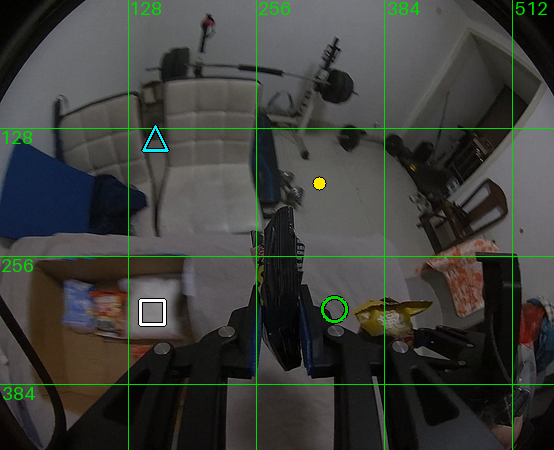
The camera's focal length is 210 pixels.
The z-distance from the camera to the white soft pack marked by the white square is 28 centimetres.
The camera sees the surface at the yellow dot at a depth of 171 centimetres.
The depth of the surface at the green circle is 42 centimetres.
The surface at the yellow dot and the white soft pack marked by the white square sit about 162 centimetres from each other.
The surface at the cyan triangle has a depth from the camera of 152 centimetres.
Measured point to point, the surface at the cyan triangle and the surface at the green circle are 192 centimetres apart.
